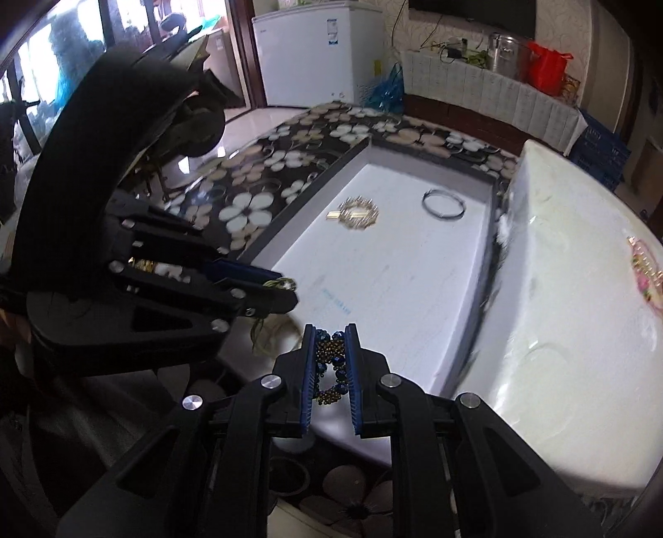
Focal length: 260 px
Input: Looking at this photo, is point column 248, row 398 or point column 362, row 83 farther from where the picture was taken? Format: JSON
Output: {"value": "point column 362, row 83"}
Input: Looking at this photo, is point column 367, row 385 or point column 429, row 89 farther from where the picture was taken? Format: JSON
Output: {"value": "point column 429, row 89"}
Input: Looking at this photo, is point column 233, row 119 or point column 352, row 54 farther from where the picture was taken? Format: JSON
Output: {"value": "point column 233, row 119"}
